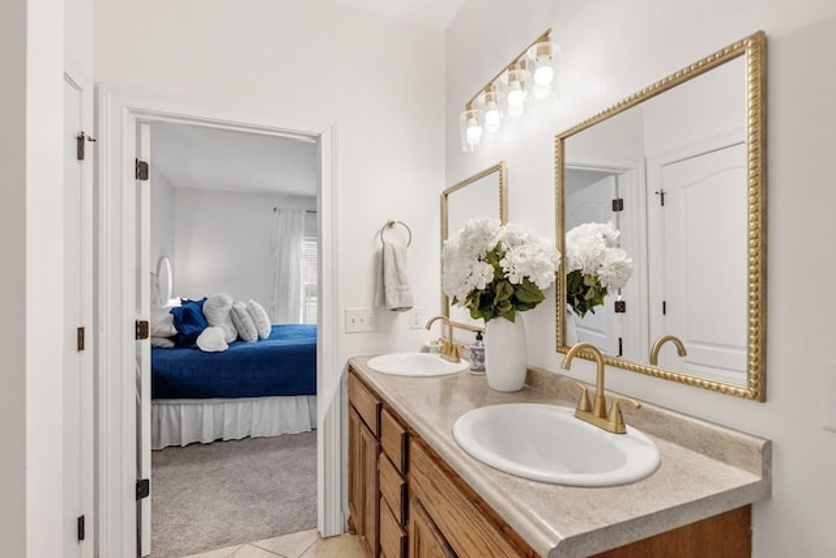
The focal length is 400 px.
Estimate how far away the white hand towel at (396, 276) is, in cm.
201.2
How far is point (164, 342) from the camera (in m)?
3.08
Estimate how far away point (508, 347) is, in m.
1.38
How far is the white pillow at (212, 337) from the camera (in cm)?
306.4
